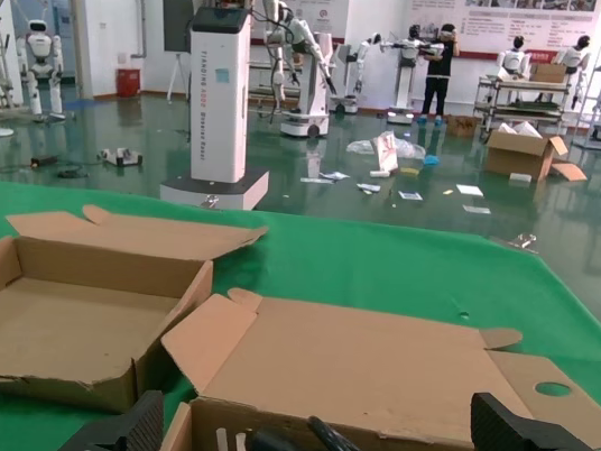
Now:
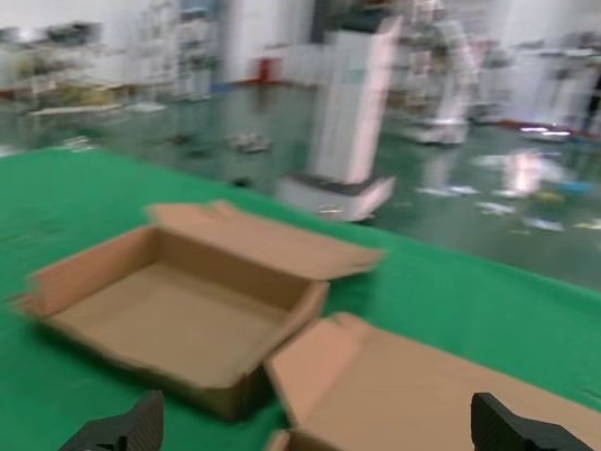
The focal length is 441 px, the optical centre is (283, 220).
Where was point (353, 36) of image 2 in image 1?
[206, 37]
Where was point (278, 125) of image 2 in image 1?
[145, 136]
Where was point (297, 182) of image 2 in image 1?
[174, 189]
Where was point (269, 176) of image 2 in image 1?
[144, 188]
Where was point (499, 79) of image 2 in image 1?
[349, 72]
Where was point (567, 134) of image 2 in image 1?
[412, 116]
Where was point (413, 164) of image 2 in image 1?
[285, 158]
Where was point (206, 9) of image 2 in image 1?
[44, 22]
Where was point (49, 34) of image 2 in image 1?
out of view
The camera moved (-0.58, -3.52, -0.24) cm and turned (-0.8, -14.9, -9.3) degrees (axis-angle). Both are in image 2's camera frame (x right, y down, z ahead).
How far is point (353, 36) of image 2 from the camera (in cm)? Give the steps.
Same point in image 1: (206, 37)
Lens distortion: small
With the camera's turn undone = (206, 37) rotated by (0.8, 14.9, 9.3) degrees = (352, 29)
Parallax in y = 29 - 36 = -7 px, too small to triangulate
Depth by eye ≈ 240.8 cm
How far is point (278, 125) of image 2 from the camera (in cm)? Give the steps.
Same point in image 1: (145, 136)
Lens distortion: small
With the camera's turn undone = (145, 136) rotated by (0.8, 14.9, 9.3) degrees = (278, 122)
Parallax in y = 122 - 125 = -3 px, too small to triangulate
Depth by eye ≈ 542.8 cm
